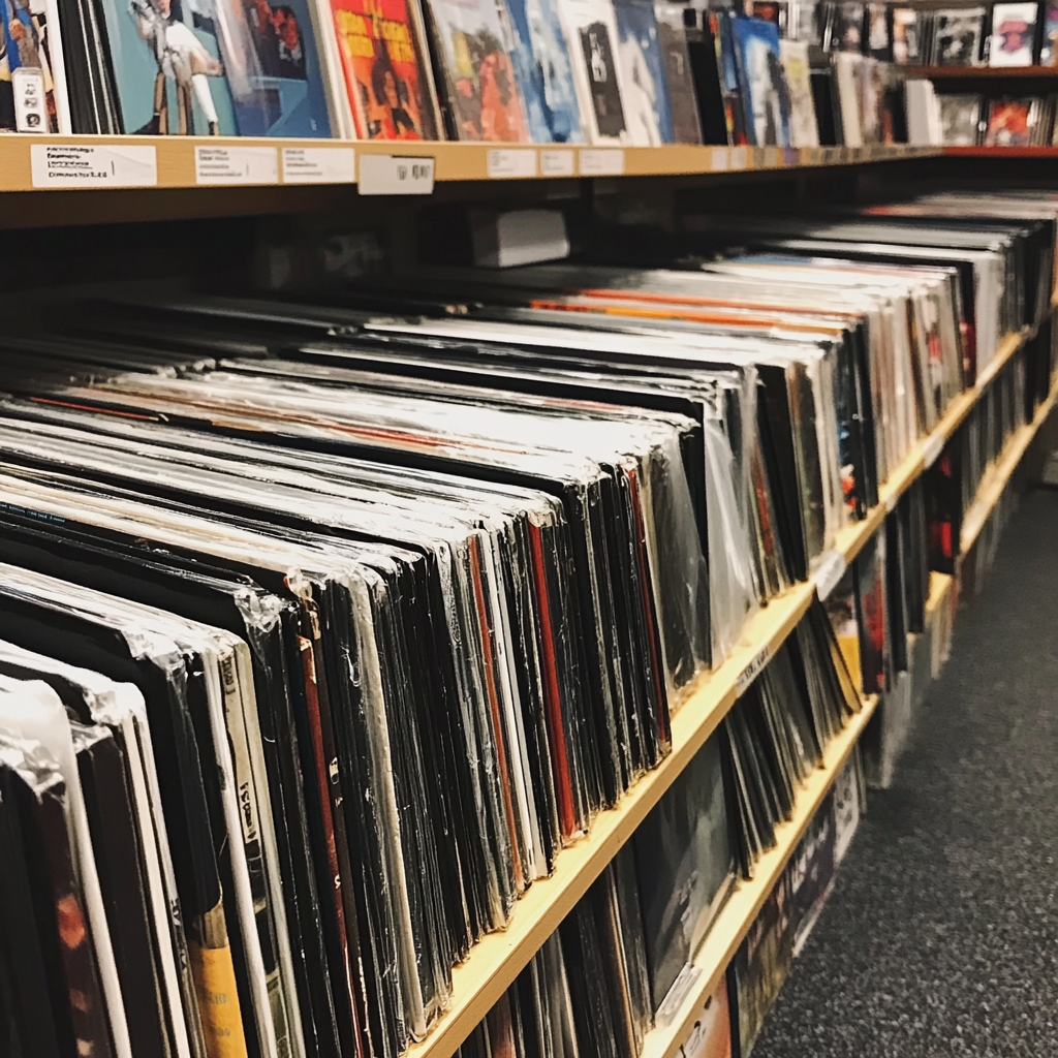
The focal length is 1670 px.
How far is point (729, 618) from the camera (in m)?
2.70
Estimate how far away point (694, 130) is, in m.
3.68
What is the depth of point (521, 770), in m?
2.17
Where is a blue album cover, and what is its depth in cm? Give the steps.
Location: (763, 83)
Opposite edges: (752, 18), (773, 146)
Apparent size = √((773 - 752)² + (146 - 18)²) = 130 px
True size ≈ 31.0 cm
Distance = focal length × true size / apparent size = 1670 × 31.0 / 130 = 398.2 cm
